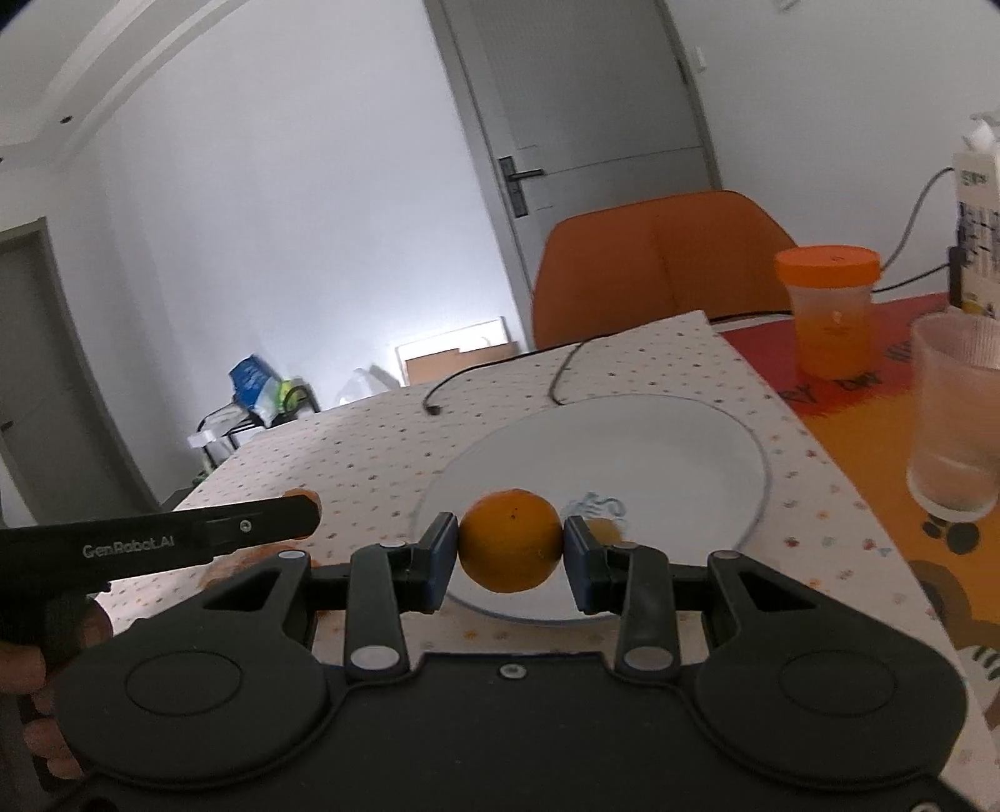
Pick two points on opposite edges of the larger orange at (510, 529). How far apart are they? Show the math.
Physical size ≈ 2.9 cm
Endpoints: (510, 490), (510, 592)
Size in pixels = 592 − 490 = 102 px
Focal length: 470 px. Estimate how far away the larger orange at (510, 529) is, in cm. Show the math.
Distance = focal length × physical size / size in pixels = 470 × 2.9 / 102 = 13.4 cm
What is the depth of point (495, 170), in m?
1.548
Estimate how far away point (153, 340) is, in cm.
194.4
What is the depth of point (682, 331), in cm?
52.9
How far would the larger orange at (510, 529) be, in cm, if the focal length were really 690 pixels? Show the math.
Distance = focal length × physical size / size in pixels = 690 × 2.9 / 102 = 19.6 cm
